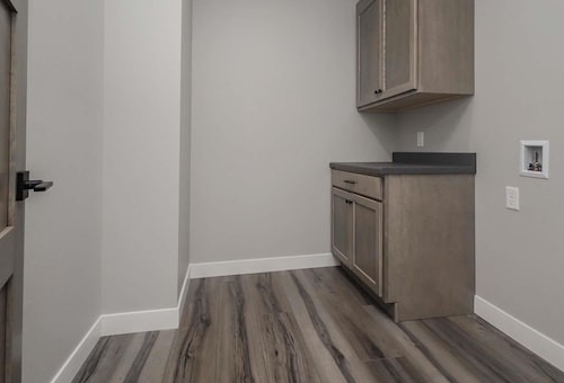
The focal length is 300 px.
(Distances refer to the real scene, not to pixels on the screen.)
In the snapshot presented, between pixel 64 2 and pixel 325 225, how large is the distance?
2.18m

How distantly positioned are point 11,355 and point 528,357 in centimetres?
196

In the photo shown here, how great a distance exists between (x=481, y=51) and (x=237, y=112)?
165 cm

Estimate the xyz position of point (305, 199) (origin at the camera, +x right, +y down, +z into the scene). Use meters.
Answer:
(0.19, 0.06, 2.55)

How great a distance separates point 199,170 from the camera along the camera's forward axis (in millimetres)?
2337

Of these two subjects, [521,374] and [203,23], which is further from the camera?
[203,23]

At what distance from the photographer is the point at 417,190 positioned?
1.76 meters

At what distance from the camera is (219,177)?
2379mm

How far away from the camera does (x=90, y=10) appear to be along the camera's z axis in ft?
4.38

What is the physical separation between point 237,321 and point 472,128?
179 centimetres

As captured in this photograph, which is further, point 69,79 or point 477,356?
point 477,356

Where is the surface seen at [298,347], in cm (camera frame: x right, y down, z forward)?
(8, 76, 154)

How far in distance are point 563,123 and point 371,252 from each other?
1.11 m

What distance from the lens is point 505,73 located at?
157 centimetres

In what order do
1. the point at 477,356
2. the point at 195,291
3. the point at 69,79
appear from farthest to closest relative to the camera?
the point at 195,291 → the point at 477,356 → the point at 69,79

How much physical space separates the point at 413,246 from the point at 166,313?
1434mm

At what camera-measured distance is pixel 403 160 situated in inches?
98.2

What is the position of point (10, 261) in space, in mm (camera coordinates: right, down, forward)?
(-602, 154, 671)

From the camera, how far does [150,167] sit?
5.29 feet

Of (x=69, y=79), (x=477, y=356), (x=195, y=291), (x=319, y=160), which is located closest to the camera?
(x=69, y=79)

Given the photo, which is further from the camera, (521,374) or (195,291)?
(195,291)

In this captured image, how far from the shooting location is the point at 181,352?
151cm

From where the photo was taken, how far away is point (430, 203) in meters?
1.77
